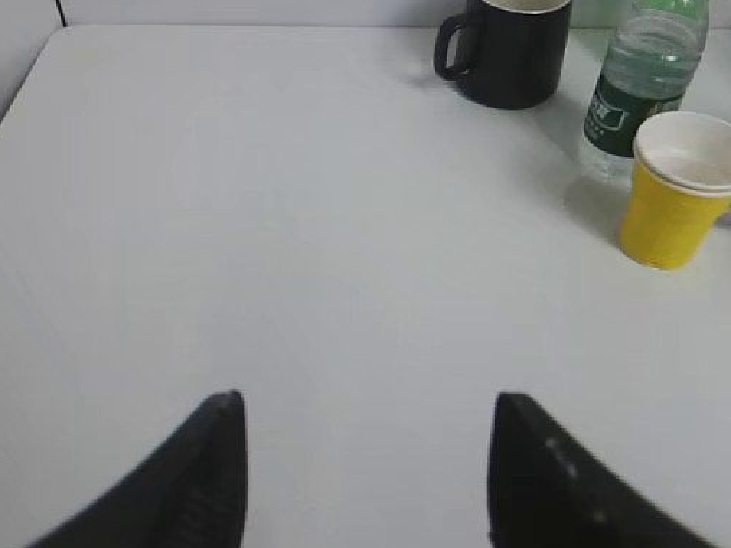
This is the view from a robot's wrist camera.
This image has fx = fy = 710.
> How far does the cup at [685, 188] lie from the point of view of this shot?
41.5 cm.
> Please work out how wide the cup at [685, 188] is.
6.5 cm.
